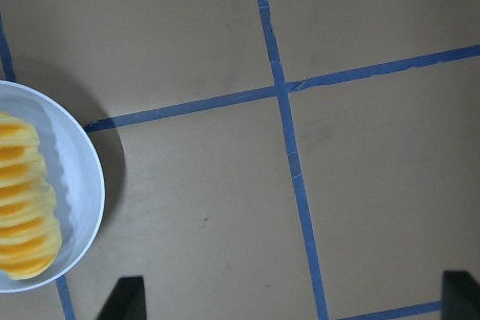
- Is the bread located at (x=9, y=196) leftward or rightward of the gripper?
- left
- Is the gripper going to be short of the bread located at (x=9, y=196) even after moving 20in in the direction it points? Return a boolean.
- false
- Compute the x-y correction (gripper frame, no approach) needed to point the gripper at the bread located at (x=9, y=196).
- left 8.9in, then down 1.9in
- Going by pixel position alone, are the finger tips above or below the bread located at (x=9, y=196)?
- below
